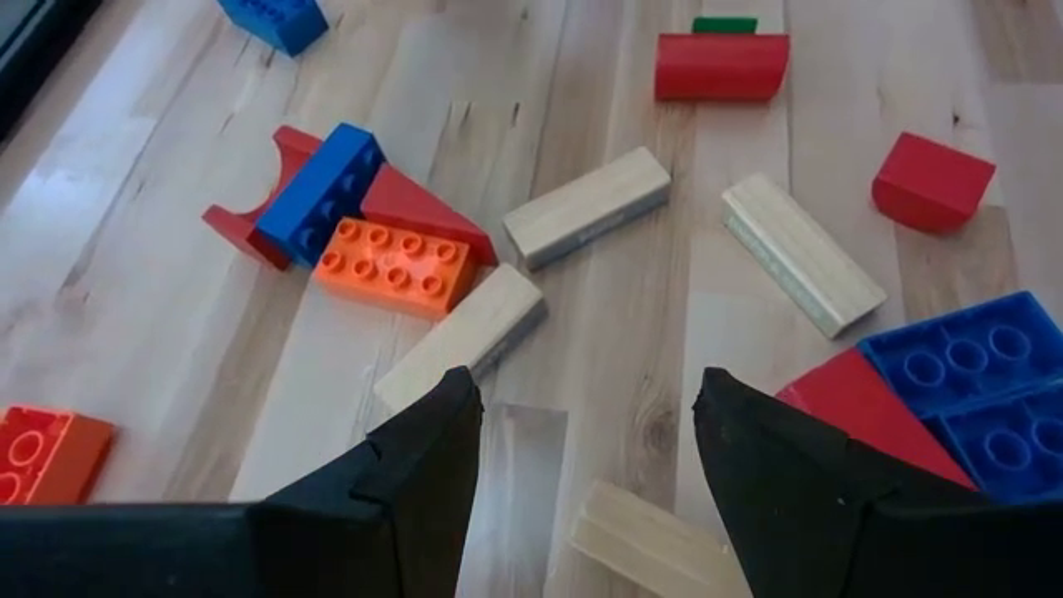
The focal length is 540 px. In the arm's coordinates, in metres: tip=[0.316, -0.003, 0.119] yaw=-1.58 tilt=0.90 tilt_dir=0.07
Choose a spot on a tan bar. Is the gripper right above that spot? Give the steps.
Tan bar: at (648, 540)
Spot straight below the gripper: (595, 498)
Error right in the image ≈ 0.018 m
Error up in the image ≈ -0.014 m
Image right, in the arm's axes = (cos(yaw), sin(yaw)) = (cos(-1.58), sin(-1.58)) = (-0.009, -1.000)
Image up, in the arm's axes = (-sin(yaw), cos(yaw)) = (1.000, -0.009)
Move = error right · image right + error up · image up = 0.018 · (-0.009, -1.000) + (-0.014) · (1.000, -0.009) = (-0.014, -0.018) m
New position = tip + move = (0.316, -0.003) + (-0.014, -0.018) = (0.302, -0.021) m
Distance to move = √((-0.014)² + (-0.018)²) = 0.023 m
Lined up (within 0.02 m)? 0.023 ≥ 0.02, so no
